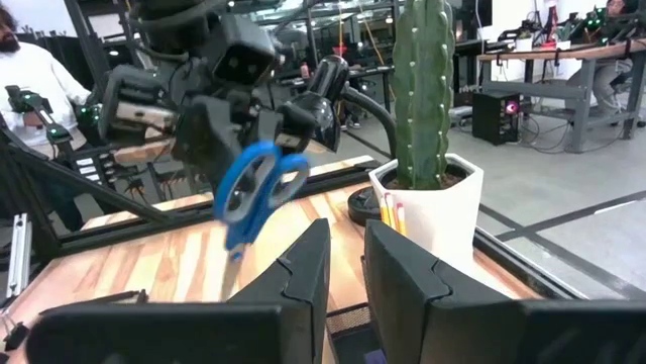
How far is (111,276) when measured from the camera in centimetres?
56.6

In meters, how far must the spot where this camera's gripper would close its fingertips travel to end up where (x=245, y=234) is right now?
0.17

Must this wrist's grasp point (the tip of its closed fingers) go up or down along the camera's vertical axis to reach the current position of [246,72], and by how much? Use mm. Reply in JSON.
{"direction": "up", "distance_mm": 113}

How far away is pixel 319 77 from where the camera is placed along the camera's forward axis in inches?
21.34

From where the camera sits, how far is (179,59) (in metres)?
0.30

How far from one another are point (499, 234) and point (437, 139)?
5.930ft

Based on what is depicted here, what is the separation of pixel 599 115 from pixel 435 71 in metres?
3.50

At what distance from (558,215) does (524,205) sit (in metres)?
0.21

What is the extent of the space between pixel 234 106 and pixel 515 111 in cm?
359.8

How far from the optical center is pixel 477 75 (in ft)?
12.32

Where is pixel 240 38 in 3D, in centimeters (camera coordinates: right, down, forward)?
(-6.5, -11.3, 26.5)

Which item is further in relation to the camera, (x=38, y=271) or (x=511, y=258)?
(x=38, y=271)

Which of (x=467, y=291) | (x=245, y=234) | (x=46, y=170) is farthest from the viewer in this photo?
(x=46, y=170)

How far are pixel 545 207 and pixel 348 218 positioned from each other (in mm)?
2026

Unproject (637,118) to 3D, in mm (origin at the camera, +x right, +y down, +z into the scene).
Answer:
(2756, -524, 2835)

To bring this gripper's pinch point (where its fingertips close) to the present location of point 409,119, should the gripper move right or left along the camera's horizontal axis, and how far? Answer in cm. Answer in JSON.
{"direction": "right", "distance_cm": 9.3}

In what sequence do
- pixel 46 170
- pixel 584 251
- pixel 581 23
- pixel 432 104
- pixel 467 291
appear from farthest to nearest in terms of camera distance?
pixel 581 23 > pixel 584 251 > pixel 46 170 > pixel 432 104 > pixel 467 291

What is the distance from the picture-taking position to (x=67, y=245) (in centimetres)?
66.6

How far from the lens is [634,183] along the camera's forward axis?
86.94 inches

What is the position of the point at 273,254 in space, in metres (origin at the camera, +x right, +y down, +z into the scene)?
(-0.081, 0.126, 0.554)

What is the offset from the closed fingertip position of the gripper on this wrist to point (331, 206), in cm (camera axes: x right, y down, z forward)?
(1.1, 3.9, 58.0)

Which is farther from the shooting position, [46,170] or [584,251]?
[584,251]

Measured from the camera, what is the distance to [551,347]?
0.118 feet

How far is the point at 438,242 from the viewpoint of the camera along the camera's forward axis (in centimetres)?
39.8

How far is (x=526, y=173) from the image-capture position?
2.60 m

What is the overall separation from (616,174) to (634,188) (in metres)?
0.26

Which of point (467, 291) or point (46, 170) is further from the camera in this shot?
point (46, 170)
